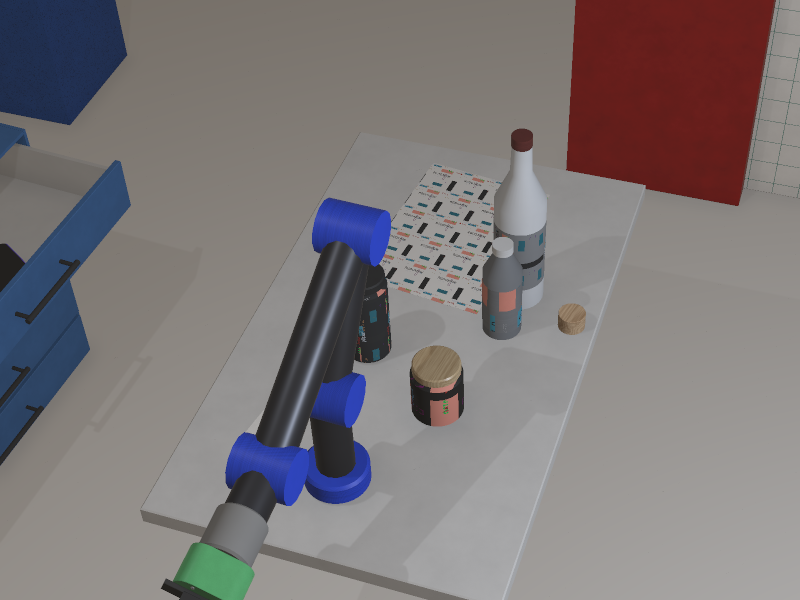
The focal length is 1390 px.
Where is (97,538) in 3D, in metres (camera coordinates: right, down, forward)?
(-0.586, 0.462, 2.688)

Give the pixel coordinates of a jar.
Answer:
[437,386]

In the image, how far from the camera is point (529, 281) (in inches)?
80.50

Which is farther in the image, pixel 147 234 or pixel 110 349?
pixel 147 234

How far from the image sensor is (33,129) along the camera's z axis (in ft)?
11.86

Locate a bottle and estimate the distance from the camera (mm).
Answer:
[523,216], 1952 mm

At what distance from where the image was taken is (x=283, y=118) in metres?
3.60

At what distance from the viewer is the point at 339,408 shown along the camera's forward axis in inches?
67.34

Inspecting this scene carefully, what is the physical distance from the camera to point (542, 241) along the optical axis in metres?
2.01

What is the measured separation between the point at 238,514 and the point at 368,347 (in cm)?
48.6

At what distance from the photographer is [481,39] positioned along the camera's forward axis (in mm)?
3817

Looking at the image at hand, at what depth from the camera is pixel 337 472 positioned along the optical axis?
71.71 inches

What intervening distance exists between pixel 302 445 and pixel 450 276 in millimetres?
389

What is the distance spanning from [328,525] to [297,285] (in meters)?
0.46

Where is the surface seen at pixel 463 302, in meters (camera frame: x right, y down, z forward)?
(0.096, 0.004, 2.099)

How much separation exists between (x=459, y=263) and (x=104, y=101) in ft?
5.99

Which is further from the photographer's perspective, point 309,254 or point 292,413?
point 309,254

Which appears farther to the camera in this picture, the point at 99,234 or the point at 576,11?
the point at 576,11

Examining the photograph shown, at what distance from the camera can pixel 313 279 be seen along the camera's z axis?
5.472ft
